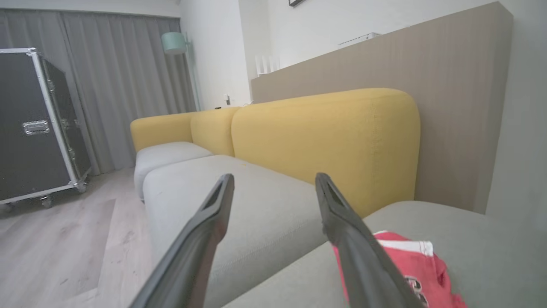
(1) Depth order question: does point (427, 150) come after point (235, 250) going away from the camera? Return a boolean.
Solution: true
(2) what is distance of point (110, 253) to the camera
I need it in m. Roughly is fine. Number only.
Solution: 1.04
(3) Is point (219, 137) nearer the camera than point (424, 212) is? Return a boolean.
Solution: false
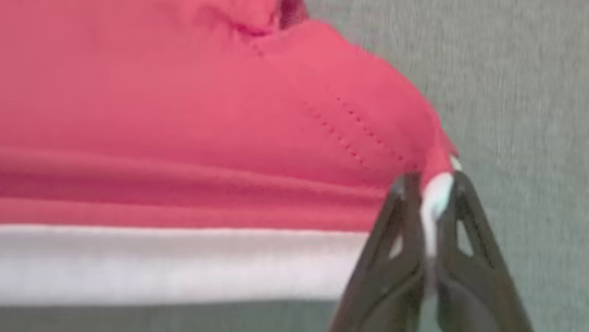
(4) Depth order question: does point (443, 5) come after point (207, 135) going away from the camera? Return a boolean.
Solution: true
(5) what is distance of point (492, 48) to the camera
I need it in m. Roughly is fine. Number only.
Solution: 0.19
(6) Is point (210, 160) nearer the camera than point (207, 15) is? Return a boolean.
Solution: true
